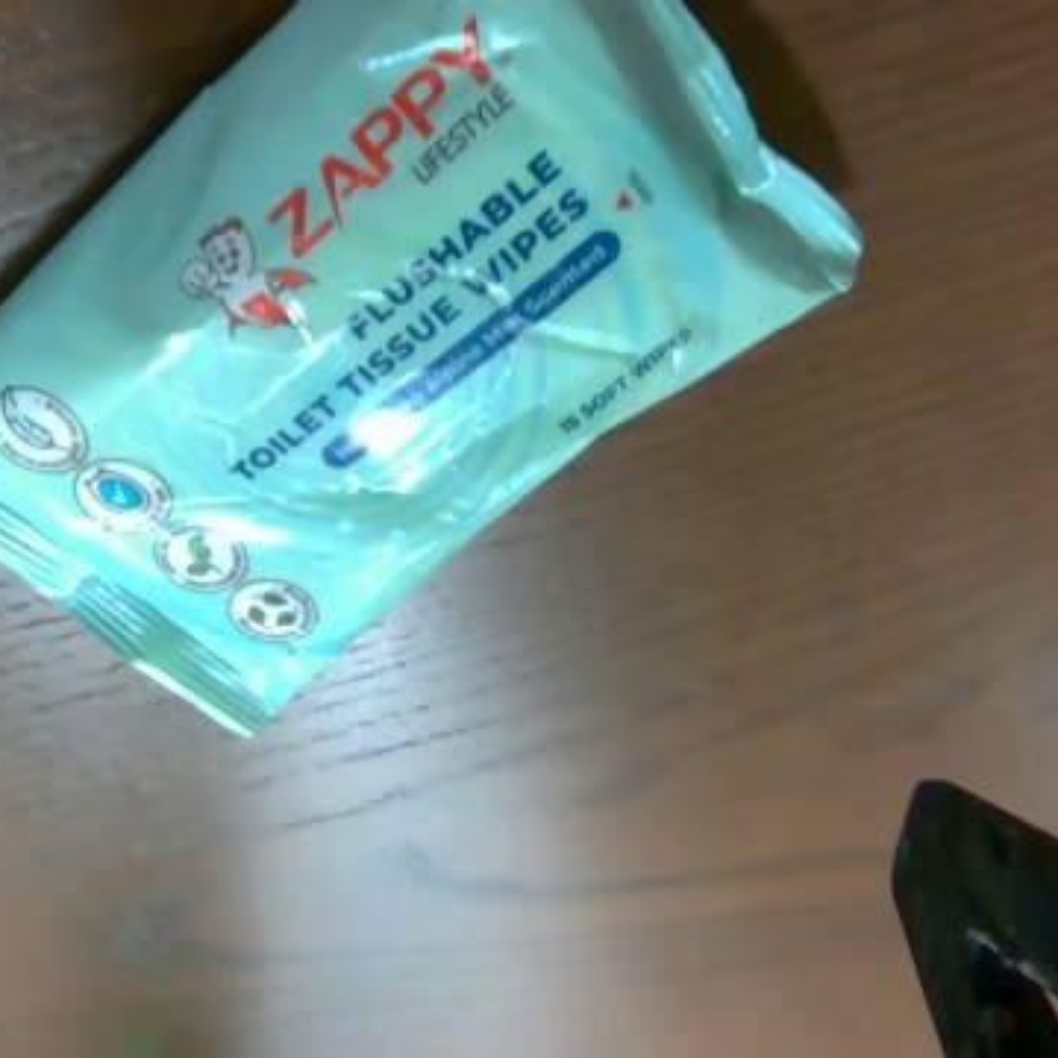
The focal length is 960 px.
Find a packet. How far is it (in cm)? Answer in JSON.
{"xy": [459, 230], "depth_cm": 11.9}
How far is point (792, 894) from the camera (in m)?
0.260
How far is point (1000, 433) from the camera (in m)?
0.174
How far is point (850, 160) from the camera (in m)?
0.141
